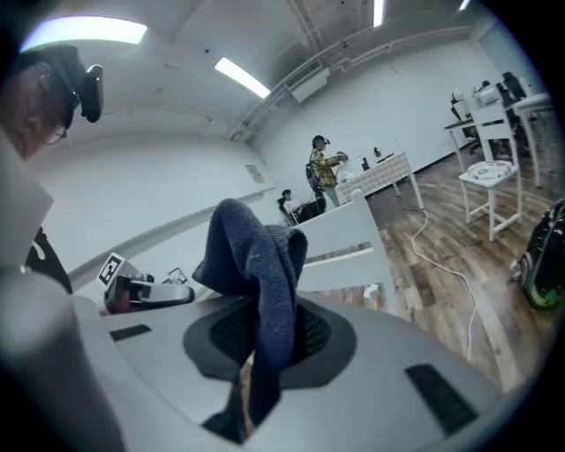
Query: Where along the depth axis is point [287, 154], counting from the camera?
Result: 3.3 meters
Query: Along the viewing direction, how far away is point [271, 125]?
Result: 3.1 meters
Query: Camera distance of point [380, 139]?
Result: 2.2 meters
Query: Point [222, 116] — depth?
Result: 2.3 meters
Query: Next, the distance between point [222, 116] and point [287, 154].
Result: 1.8 meters
